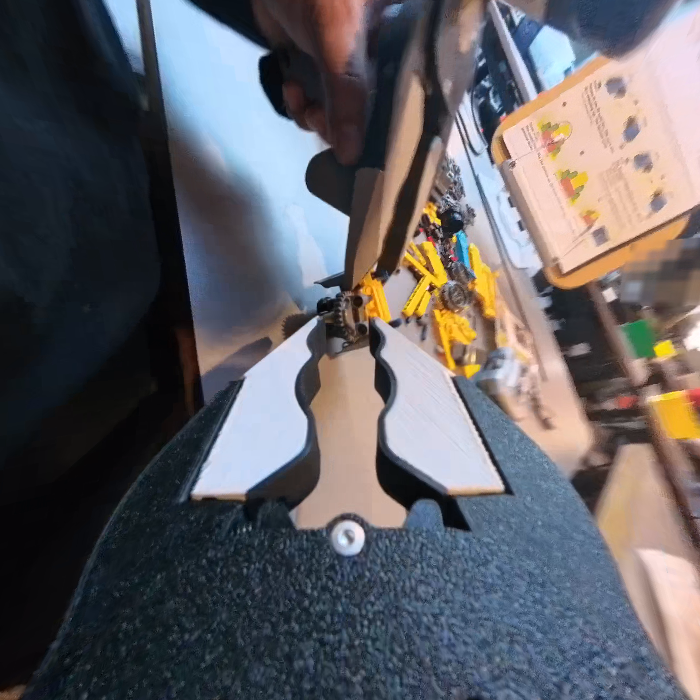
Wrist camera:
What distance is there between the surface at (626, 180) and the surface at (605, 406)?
324.4 cm
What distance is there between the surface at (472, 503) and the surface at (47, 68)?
16.7 cm
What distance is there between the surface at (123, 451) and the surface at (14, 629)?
13.3 cm
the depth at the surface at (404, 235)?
19.4 cm
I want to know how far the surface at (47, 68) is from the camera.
8.8 cm
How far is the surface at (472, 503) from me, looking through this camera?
6.1 cm
